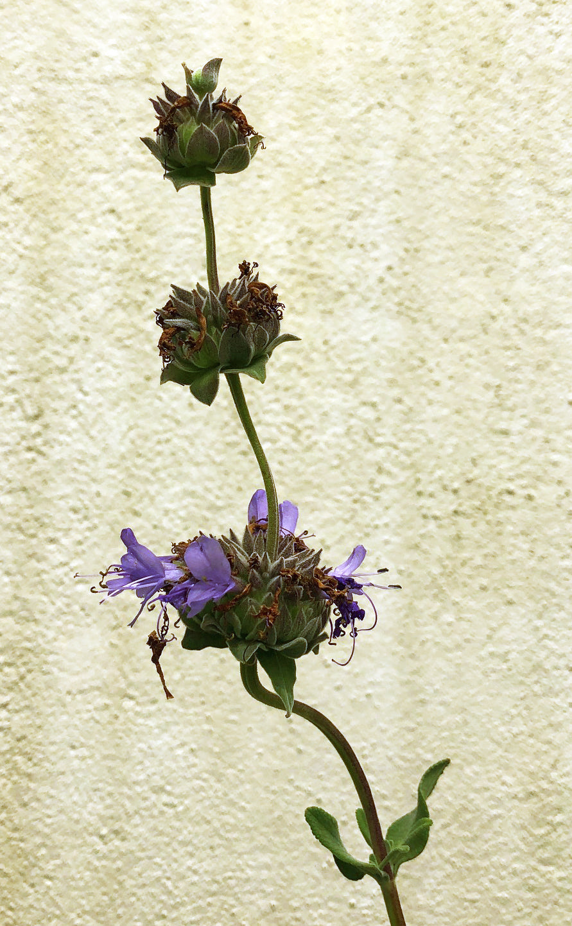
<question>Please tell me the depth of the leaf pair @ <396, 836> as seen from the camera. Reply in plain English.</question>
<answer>The estimated depth of the leaf pair @ <396, 836> from the camera is 40.7 cm.</answer>
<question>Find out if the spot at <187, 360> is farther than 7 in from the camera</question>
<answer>Yep.</answer>
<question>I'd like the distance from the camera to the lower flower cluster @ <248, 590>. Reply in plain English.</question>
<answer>The distance between the lens and the lower flower cluster @ <248, 590> is 34.4 cm.</answer>
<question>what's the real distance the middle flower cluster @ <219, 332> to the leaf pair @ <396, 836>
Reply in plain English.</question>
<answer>The distance from the middle flower cluster @ <219, 332> to the leaf pair @ <396, 836> is 16.4 cm.</answer>
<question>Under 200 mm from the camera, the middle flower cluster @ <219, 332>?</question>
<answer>Nope.</answer>
